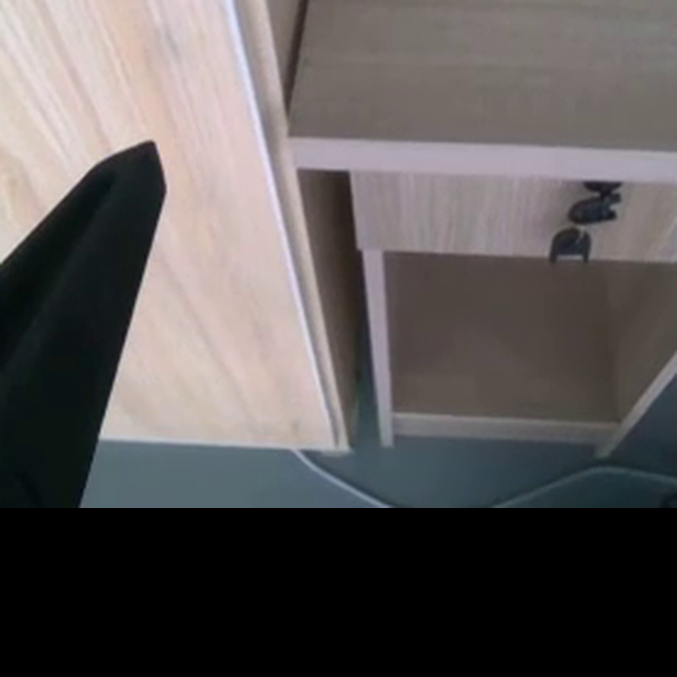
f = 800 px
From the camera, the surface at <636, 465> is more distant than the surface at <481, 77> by 0.578 m.
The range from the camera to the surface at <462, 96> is 0.422 m.
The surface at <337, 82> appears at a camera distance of 0.432 m.
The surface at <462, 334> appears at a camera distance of 0.971 m.
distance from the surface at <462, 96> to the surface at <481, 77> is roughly 0.018 m
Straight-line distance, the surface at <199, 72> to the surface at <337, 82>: 0.076 m.
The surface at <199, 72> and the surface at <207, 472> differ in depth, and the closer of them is the surface at <199, 72>.
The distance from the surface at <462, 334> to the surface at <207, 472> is 0.355 m.
